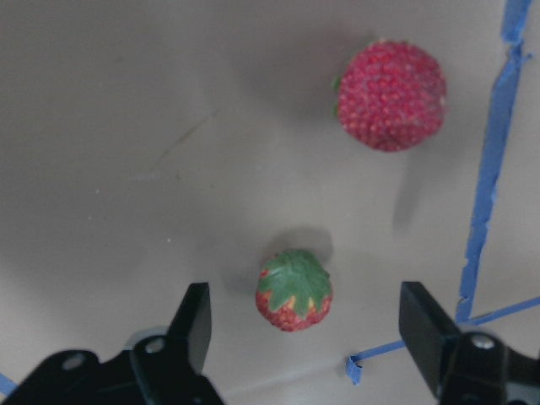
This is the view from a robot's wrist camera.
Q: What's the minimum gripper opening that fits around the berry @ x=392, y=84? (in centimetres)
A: 2.9 centimetres
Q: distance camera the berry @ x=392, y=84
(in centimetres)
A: 10.3 centimetres
